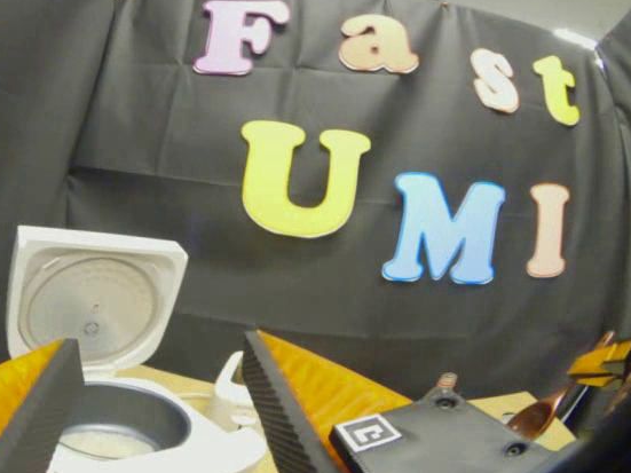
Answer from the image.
Query: depth of the spot at pixel (x=262, y=42)
Result: About 1002 millimeters
Query: Does this frame include the inner pot?
Result: Yes
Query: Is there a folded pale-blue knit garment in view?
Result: No
Query: does the spot at pixel (x=347, y=243) sit further than 610 millimeters away from the lens
Result: Yes
